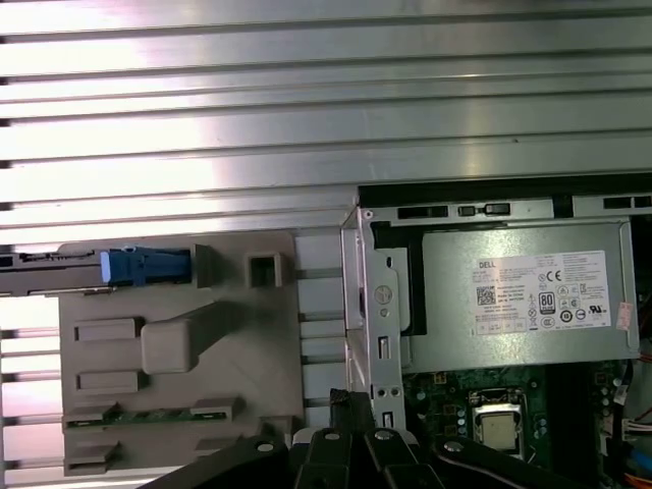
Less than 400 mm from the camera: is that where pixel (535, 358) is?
Yes.

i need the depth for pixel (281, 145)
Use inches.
15.0 in.

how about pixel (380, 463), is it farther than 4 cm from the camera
Yes.

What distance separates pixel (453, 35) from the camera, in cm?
38.8 cm.

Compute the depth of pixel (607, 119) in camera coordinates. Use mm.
388 mm.

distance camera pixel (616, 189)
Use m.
0.214 m.

